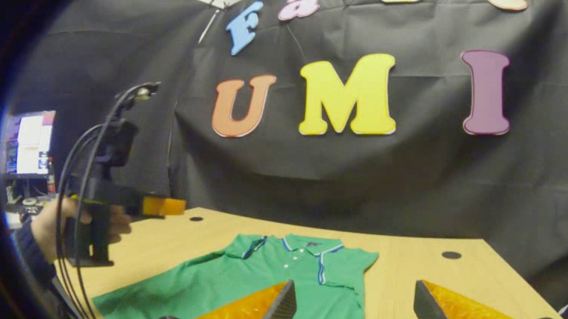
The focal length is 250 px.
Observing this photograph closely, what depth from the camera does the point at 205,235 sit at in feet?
2.341

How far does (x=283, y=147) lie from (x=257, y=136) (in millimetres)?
131

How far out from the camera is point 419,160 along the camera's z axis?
638mm

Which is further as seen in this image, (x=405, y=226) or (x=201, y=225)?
(x=201, y=225)

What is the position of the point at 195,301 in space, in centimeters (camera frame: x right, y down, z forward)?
(-19.4, 28.5, 35.6)

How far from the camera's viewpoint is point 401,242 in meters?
0.599

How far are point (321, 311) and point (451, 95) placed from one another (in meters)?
0.706

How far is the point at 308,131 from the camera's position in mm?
851

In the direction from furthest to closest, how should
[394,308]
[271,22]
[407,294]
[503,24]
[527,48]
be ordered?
1. [271,22]
2. [503,24]
3. [527,48]
4. [407,294]
5. [394,308]

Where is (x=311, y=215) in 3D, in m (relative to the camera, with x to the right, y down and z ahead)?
(0.098, 0.234, 0.859)

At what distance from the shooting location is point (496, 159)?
49.2 cm

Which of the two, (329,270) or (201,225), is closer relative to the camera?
(329,270)

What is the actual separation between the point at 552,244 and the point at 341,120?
2.762ft

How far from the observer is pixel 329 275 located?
1.465 ft

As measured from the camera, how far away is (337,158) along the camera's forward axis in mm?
785

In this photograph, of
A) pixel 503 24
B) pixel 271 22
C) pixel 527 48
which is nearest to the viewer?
pixel 527 48

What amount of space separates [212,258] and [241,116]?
26.25 inches

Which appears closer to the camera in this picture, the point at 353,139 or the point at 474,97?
the point at 474,97

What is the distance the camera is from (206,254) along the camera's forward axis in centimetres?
57.6

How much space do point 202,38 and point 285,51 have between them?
710mm

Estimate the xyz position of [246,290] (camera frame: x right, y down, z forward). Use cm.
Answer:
(-9.4, 28.3, 40.8)

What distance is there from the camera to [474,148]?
0.532 m

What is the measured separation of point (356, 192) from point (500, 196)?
0.475m
